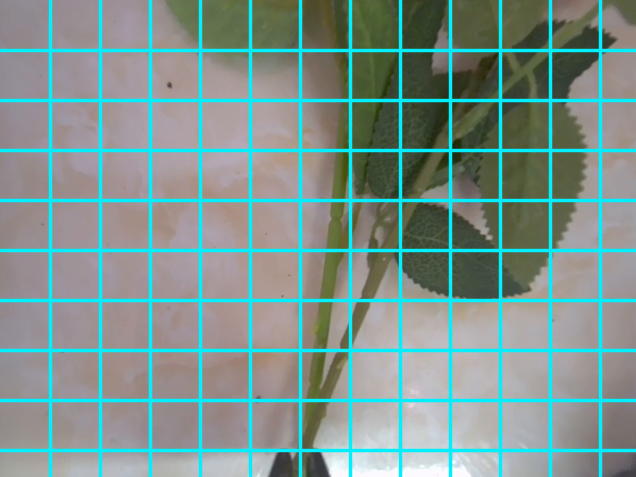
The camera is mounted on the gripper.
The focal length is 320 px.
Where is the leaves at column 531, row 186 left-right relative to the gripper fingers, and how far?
Right by 6.7 cm.
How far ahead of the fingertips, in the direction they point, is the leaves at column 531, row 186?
3.0 cm.
